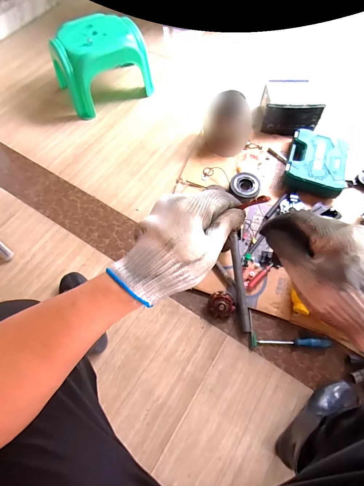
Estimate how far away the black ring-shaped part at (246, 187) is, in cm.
94.3
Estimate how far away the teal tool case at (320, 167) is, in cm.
96.7
